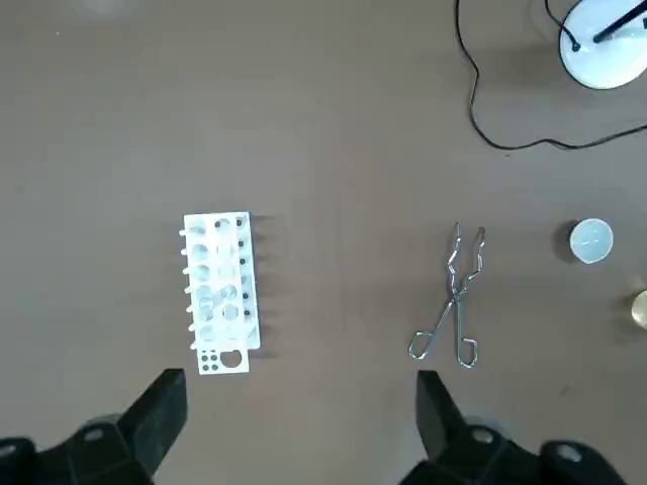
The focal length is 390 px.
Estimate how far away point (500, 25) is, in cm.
58.0
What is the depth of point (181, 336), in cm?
63.6
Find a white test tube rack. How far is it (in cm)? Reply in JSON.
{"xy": [219, 294], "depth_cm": 53.0}
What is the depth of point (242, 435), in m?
0.65
